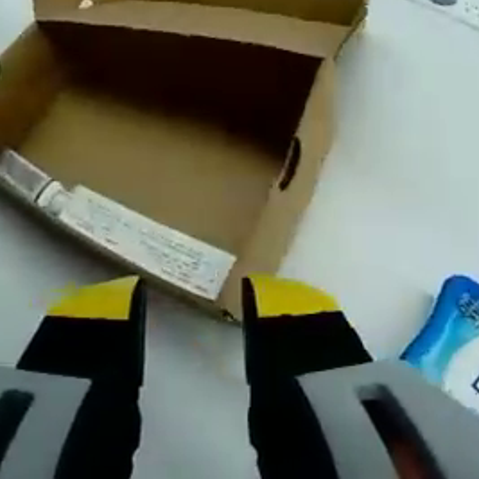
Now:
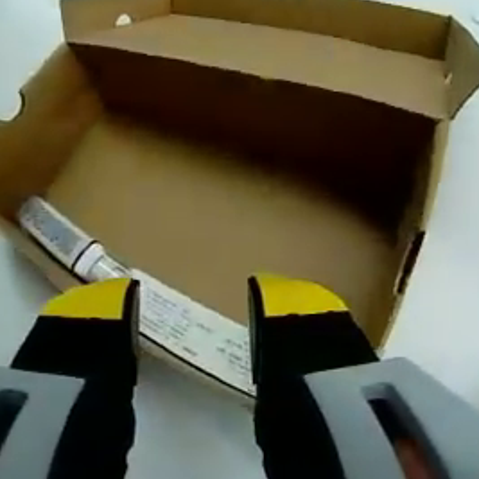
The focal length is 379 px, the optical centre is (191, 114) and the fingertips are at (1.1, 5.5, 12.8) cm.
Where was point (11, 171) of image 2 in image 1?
out of view
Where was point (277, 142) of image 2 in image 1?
[207, 93]
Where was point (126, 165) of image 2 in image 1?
[86, 123]
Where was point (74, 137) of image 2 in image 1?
[43, 102]
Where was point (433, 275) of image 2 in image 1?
[341, 199]
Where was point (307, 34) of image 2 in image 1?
[246, 11]
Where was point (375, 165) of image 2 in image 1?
[284, 106]
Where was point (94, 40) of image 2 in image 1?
[59, 17]
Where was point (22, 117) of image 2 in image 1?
out of view
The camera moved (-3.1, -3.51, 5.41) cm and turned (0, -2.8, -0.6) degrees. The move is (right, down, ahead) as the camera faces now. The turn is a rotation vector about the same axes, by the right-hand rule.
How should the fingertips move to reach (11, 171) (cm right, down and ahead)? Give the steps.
In image 1: out of view, so can't triangulate
Depth ≈ 28.6 cm
Right of the camera ≈ -14.9 cm
Down from the camera ≈ 4.7 cm
Offset = (right, down, depth) - fingertips = (-14.9, 4.7, 28.6) - (1.1, 5.5, 12.8) = (-16.0, -0.8, 15.8) cm
If I closed now, would that point be between the fingertips? no
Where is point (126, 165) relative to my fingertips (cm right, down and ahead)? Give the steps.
In image 1: (86, 123)
Lens distortion: small
Without the rotation = (86, 123) rotated by (0, 2.8, 0.6) degrees = (106, 122)
Disparity in y = 122 - 165 = -43 px
Pixels from centre = 122 - 114 = 8 px
Depth = (focal length · move down - pixels from centre · move ahead) / disparity = (379 · (-3.51) - 8 · 5.41) / (-43) = (-1330.29 - 43.28) / (-43) = -1373.57 / (-43) = 31.9 cm
Right of the camera ≈ -5.6 cm
Down from the camera ≈ 4.4 cm
Offset = (right, down, depth) - fingertips = (-5.6, 4.4, 31.9) - (1.1, 5.5, 12.8) = (-6.7, -1.1, 19.1) cm
If I closed now, would that point be between the fingertips? no
